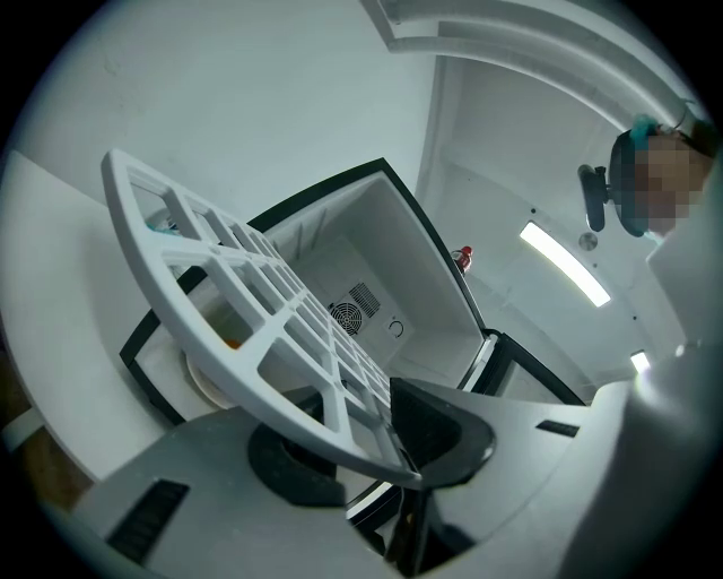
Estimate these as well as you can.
<question>From the camera, how far is the spot at column 420, row 357?</question>
<answer>376 mm.</answer>
<question>From the camera, how far is the spot at column 476, row 253?</question>
<answer>2166 mm.</answer>
<question>From the camera, how far is the spot at column 334, row 215?</question>
<answer>253 mm.</answer>
